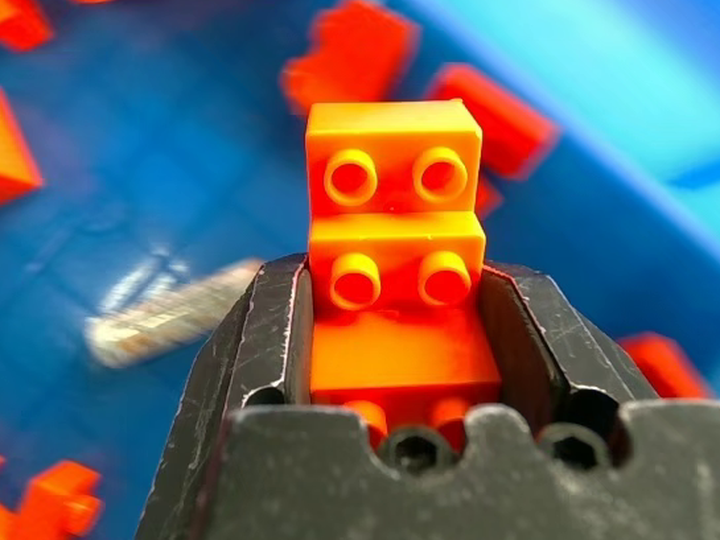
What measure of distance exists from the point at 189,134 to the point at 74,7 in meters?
0.050

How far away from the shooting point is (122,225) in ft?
0.474

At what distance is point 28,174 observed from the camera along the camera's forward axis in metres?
0.141

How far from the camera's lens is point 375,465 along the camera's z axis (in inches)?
1.91

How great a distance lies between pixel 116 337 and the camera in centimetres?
13.7

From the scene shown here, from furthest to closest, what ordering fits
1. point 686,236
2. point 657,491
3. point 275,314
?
point 686,236 > point 275,314 > point 657,491

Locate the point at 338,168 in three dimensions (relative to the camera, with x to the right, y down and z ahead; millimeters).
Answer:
(-4, -17, 88)

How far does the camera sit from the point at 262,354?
6.6 centimetres

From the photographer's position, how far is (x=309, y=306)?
9.0 cm

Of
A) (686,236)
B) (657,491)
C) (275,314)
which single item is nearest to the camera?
(657,491)

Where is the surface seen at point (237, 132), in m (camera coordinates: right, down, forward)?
(-0.035, -0.039, 0.147)

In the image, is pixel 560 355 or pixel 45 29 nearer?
pixel 560 355

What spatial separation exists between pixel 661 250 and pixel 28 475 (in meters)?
0.176

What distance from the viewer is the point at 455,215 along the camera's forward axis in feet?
0.304

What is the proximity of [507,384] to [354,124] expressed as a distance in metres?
0.050

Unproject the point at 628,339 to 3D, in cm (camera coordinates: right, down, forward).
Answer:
(6.8, 1.8, 13.3)

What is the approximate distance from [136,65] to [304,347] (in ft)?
0.370

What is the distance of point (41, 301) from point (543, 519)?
5.62 inches

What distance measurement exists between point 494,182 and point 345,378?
7.6 cm

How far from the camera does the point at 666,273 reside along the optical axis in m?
0.134

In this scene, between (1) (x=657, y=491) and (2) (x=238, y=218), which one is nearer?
(1) (x=657, y=491)

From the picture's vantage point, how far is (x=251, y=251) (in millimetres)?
145
